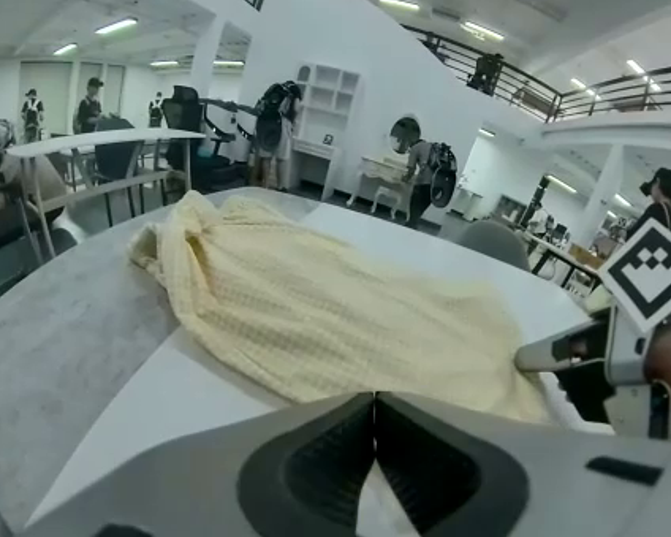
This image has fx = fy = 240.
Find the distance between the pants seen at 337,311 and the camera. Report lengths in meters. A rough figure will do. 0.22 m.
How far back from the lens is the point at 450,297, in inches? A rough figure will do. 11 in.
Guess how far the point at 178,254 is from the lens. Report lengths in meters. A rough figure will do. 0.20 m.
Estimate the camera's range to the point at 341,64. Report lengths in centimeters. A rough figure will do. 289 cm.
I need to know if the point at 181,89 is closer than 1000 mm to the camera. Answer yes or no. No.
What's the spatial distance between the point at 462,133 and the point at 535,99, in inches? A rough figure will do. 106 in.
